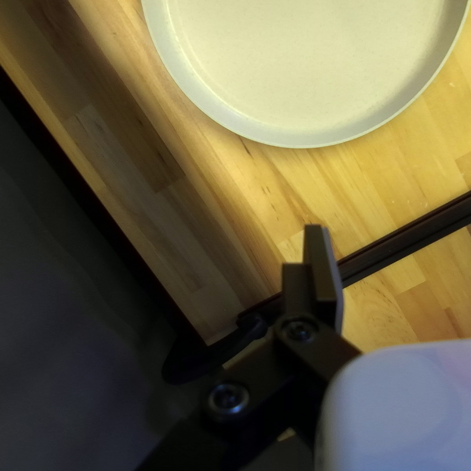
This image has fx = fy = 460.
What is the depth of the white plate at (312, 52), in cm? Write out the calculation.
Real span ≈ 21.3 cm
Edges: (170, 74), (436, 74)
Span in pixels = 436 - 170 = 266 px
Distance from the camera = focal length * real span / span in pixels = 460 * 21.3 / 266 = 36.8 cm
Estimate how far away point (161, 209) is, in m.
0.43
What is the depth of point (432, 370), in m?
0.07
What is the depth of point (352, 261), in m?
0.43
